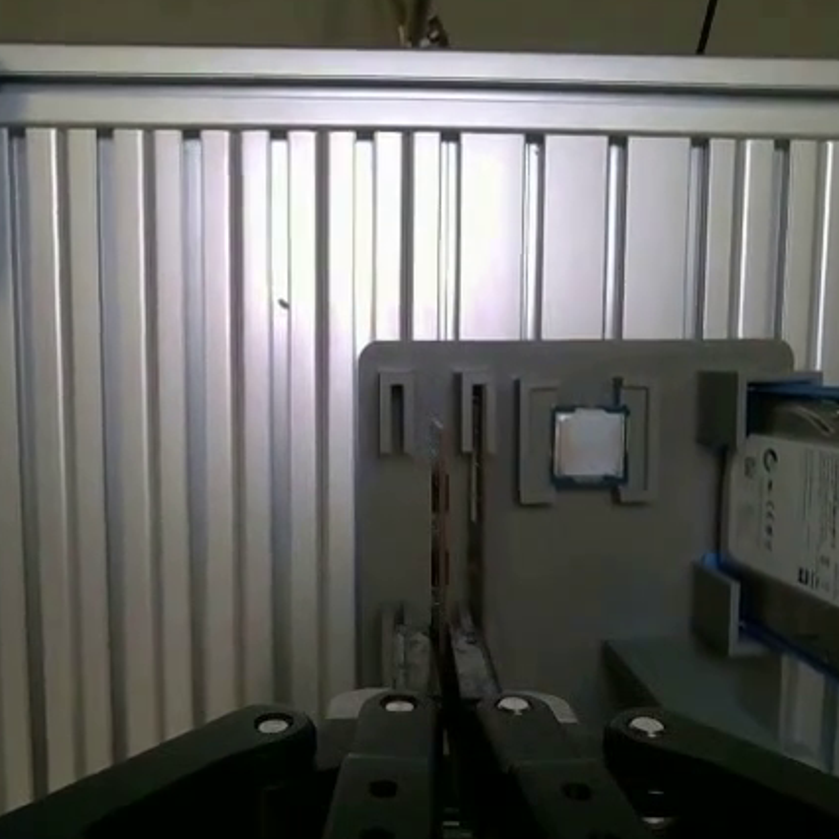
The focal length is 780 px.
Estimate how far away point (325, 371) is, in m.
0.37
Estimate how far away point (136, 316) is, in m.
0.36
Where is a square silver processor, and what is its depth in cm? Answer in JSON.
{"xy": [587, 446], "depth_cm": 35.4}
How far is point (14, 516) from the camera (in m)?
0.37
